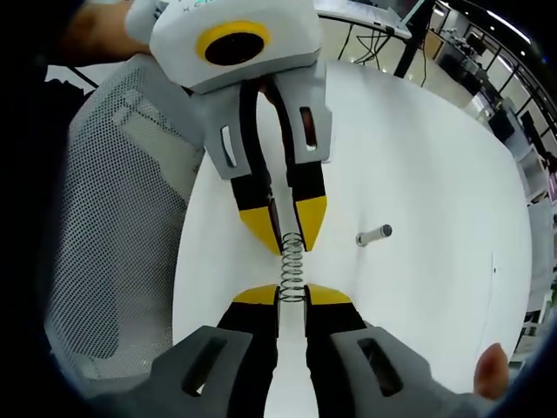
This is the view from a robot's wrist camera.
Q: How far is the spot at pixel x=379, y=243 from where the picture was taken?
A: 7.8 in.
Q: Assess if the spot at pixel x=290, y=306 is at a larger distance from the camera than the spot at pixel x=383, y=110. Yes or no?
A: No.
Q: farther from camera: the spot at pixel x=258, y=123 than the spot at pixel x=278, y=277? Yes or no?
A: Yes.
